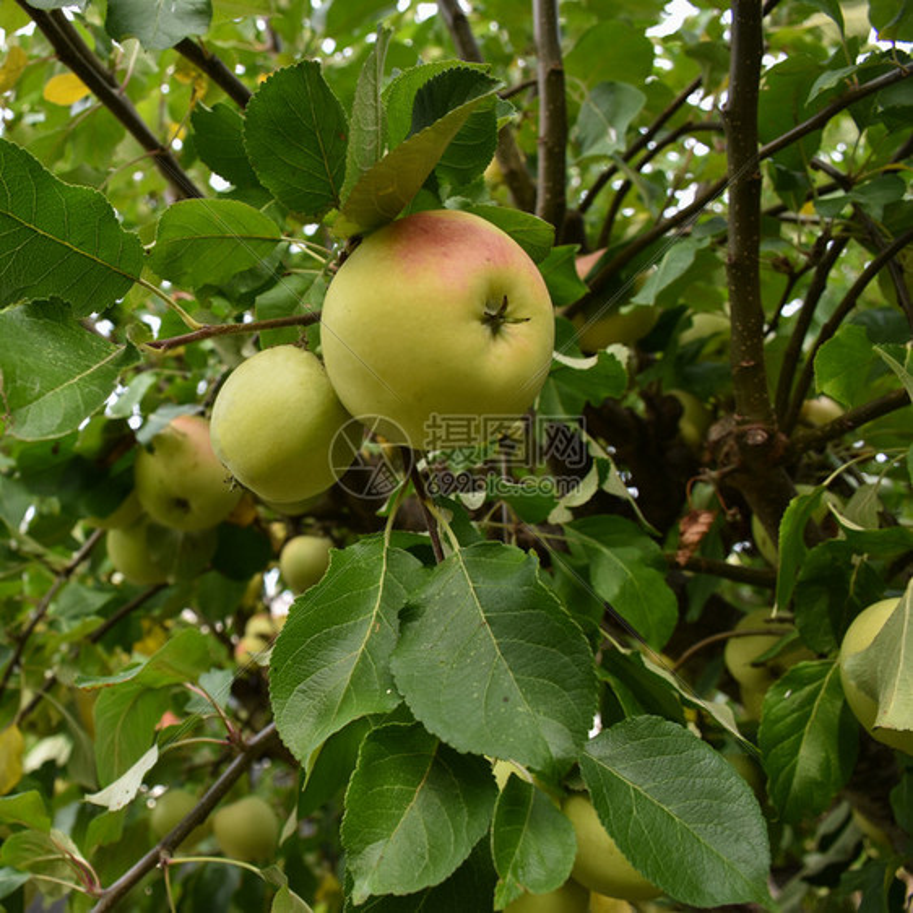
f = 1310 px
**Find the depth of the green leaf seen at x=496, y=660.**
~406 mm.

**will need to grip the green leaf seen at x=496, y=660, how wide is it**
~57 mm.

